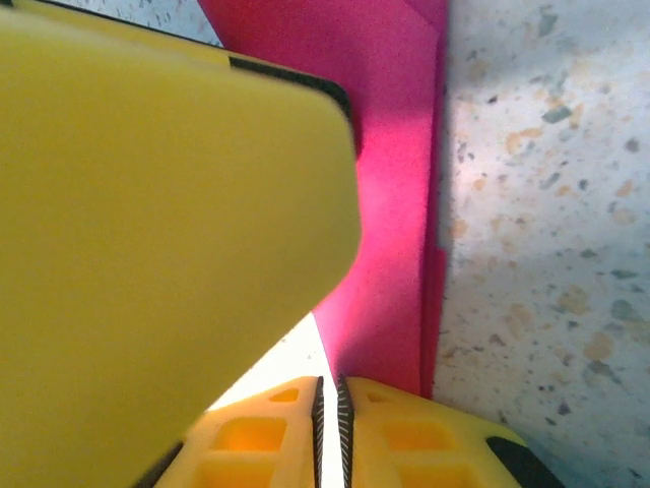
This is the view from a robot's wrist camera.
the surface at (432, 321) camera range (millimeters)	74
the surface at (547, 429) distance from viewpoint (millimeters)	64
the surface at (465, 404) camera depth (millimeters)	74
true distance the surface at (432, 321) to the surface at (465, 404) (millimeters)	17
